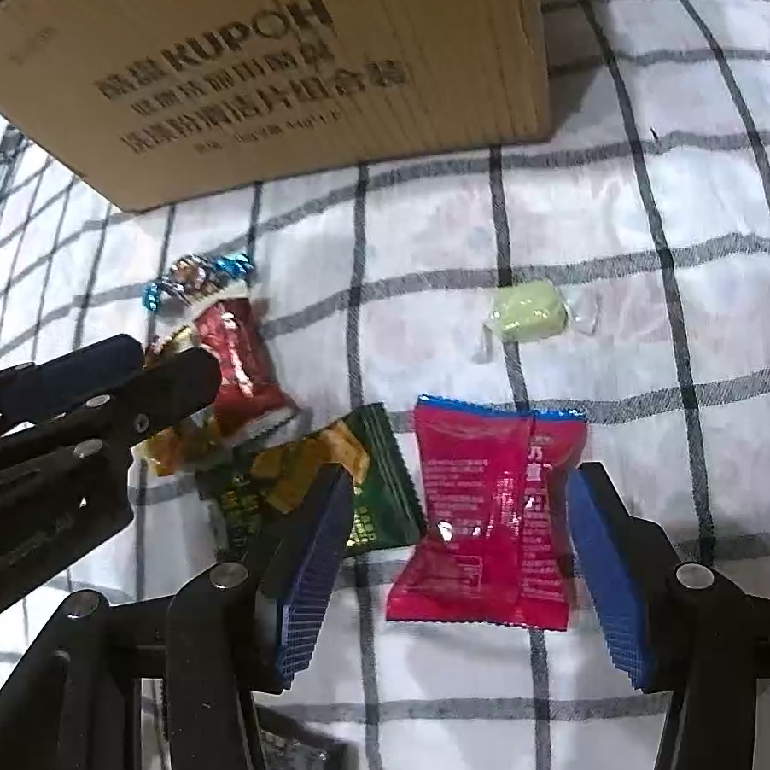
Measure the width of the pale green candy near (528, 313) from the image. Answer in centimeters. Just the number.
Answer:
2.9
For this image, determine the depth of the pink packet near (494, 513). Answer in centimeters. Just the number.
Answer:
14.7
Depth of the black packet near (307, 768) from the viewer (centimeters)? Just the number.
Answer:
14.2
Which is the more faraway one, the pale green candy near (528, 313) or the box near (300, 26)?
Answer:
pale green candy
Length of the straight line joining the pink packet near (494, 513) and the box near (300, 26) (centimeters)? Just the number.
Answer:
16.3
